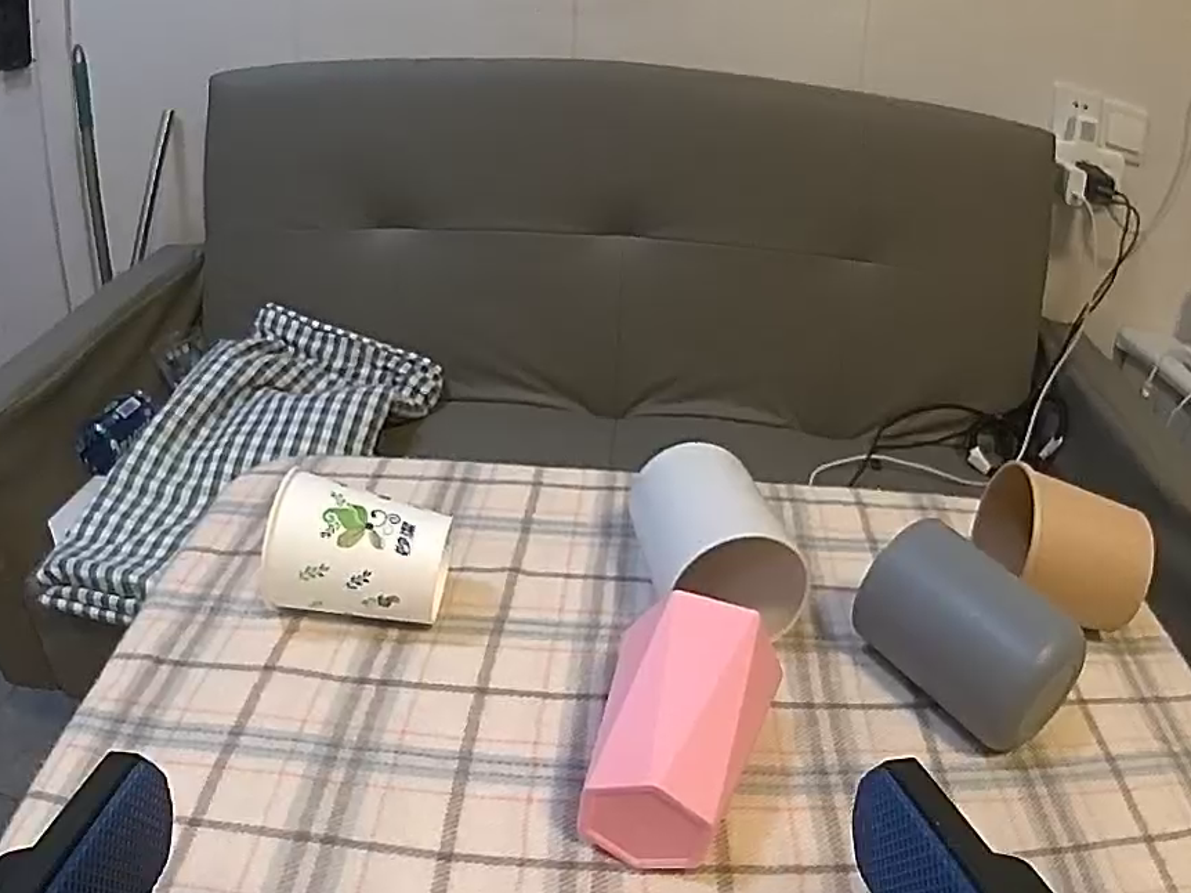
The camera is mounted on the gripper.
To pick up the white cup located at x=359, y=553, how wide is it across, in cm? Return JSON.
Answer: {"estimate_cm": 5.8}
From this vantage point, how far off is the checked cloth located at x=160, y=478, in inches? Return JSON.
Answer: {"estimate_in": 33.7}
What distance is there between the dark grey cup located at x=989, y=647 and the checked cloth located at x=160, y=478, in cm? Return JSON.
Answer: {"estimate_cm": 79.3}
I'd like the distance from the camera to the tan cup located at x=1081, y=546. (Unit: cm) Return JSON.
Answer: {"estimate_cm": 37.0}
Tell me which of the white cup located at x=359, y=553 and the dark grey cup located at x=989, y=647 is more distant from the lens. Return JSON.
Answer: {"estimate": "white cup"}
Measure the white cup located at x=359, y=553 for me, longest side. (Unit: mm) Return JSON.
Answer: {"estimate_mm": 84}
